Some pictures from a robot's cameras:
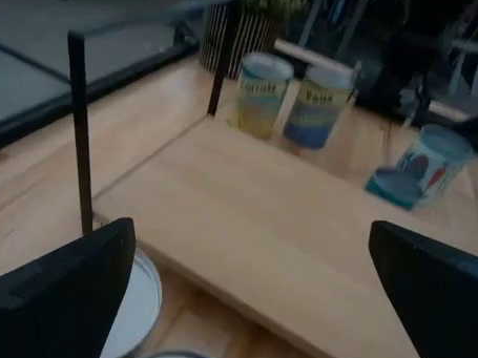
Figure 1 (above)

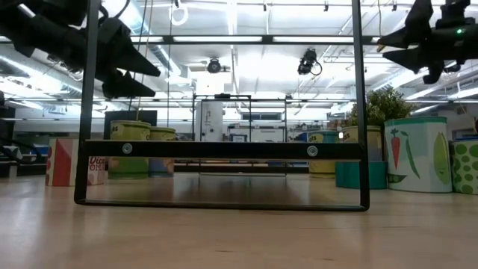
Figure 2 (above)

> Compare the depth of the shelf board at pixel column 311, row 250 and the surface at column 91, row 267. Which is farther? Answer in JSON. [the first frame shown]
{"answer": "shelf board at pixel column 311, row 250"}
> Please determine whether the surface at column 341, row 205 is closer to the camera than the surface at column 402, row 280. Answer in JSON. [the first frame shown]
{"answer": false}
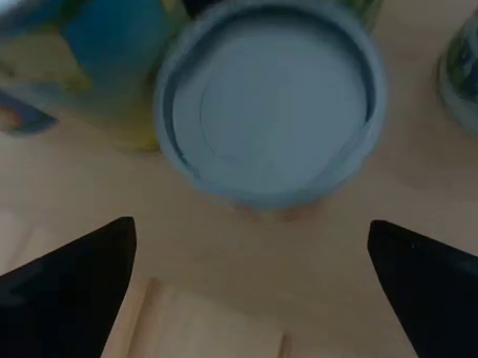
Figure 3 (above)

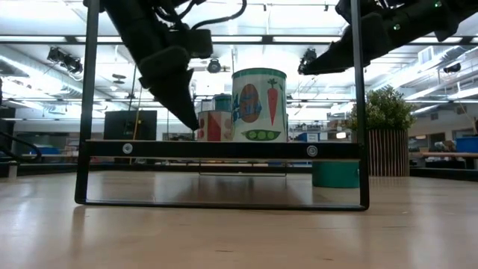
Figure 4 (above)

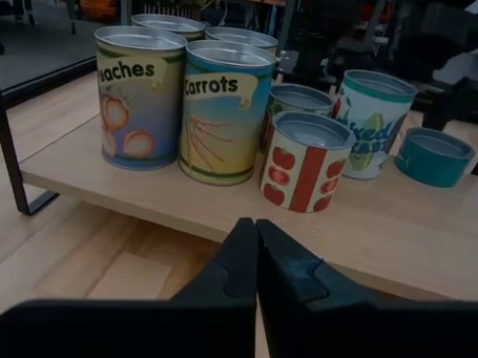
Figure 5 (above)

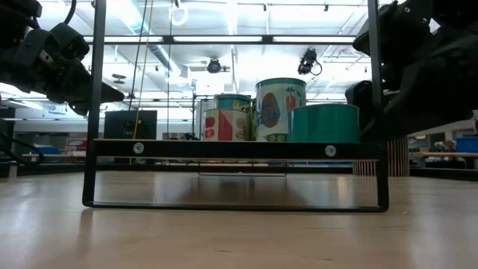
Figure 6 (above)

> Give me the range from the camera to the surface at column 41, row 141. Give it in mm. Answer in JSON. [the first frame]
{"answer_mm": 369}
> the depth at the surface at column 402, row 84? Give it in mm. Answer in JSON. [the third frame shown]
{"answer_mm": 152}
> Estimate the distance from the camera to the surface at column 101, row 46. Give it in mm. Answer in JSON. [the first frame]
{"answer_mm": 2520}
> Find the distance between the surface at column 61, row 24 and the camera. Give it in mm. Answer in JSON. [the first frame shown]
{"answer_mm": 2780}
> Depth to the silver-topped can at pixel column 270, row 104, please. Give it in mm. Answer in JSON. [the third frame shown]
{"answer_mm": 102}
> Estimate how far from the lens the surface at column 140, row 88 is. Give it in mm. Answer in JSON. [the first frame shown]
{"answer_mm": 505}
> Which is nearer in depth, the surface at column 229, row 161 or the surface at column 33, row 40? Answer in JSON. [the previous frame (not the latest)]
{"answer": "surface at column 229, row 161"}
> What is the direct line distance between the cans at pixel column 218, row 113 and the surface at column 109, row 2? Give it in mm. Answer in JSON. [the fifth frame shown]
{"answer_mm": 3951}
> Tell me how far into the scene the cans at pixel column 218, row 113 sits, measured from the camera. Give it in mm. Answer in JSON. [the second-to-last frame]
{"answer_mm": 246}
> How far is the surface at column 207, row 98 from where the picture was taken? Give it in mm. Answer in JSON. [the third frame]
{"answer_mm": 103}
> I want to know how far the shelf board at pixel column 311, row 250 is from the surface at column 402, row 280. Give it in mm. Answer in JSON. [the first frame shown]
{"answer_mm": 204}
